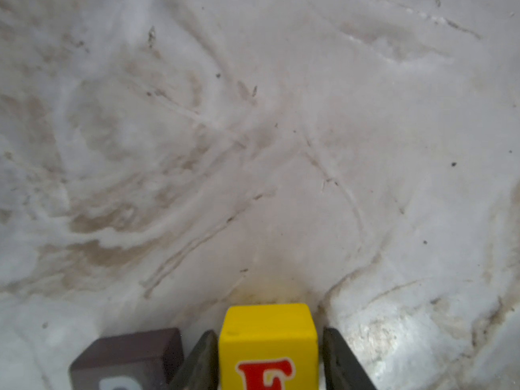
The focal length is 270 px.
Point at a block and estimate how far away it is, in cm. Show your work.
Position in the image: (268, 338)
Endpoints: (220, 363), (318, 362)
Apparent size = √((318 - 220)² + (363 - 362)²) = 98 px
Actual size ≈ 2.8 cm
Depth = focal length · actual size / apparent size = 270 · 2.8 / 98 = 7.7 cm
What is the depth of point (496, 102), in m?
0.09
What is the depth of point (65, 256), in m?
0.09
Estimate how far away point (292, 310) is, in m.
0.09
